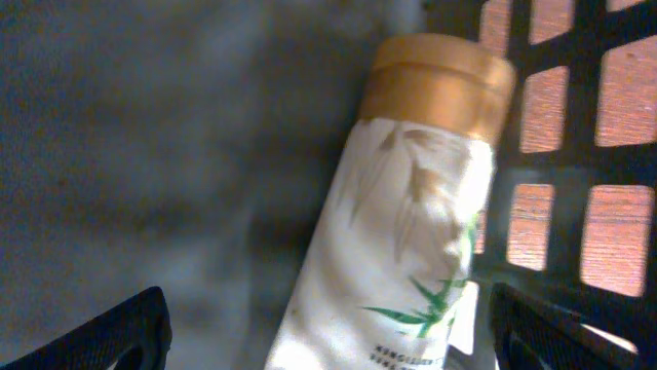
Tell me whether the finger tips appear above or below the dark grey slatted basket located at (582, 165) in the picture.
below
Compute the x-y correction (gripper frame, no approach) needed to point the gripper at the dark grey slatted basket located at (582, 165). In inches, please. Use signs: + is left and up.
(-2.7, 1.5)
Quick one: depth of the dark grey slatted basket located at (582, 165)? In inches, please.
3.5
